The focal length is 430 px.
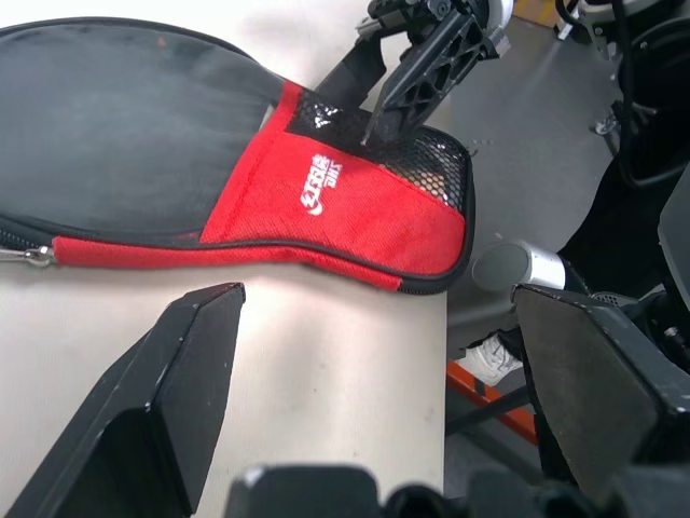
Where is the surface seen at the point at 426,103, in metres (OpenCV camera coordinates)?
(0.042, -0.081, 0.218)

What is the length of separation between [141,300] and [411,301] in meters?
0.121

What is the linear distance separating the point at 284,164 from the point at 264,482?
174mm

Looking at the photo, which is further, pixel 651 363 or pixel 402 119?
pixel 402 119

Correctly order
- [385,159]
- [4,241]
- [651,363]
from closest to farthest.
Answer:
[651,363]
[4,241]
[385,159]

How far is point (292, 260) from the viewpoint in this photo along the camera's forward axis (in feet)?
0.636

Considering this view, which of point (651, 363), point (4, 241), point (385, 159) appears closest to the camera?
point (651, 363)

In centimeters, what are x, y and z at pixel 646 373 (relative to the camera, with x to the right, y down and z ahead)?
(4.4, 1.7, 6.2)

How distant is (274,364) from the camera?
16.9 cm

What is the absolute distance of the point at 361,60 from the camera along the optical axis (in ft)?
0.863

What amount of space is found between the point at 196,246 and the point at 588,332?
0.148 metres

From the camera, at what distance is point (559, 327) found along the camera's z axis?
83 mm

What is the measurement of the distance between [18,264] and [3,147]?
0.193ft

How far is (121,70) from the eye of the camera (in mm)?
238

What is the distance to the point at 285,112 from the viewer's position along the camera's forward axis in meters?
0.241

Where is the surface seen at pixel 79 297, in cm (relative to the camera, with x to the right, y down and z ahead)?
(-10.6, 1.5, 16.7)

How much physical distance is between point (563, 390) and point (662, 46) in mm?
280

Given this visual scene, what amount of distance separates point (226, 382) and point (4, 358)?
0.376 feet

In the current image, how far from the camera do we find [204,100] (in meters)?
0.239

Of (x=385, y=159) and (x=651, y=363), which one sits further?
(x=385, y=159)

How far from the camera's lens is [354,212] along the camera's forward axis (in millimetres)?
205

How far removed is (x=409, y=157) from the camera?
0.235 metres
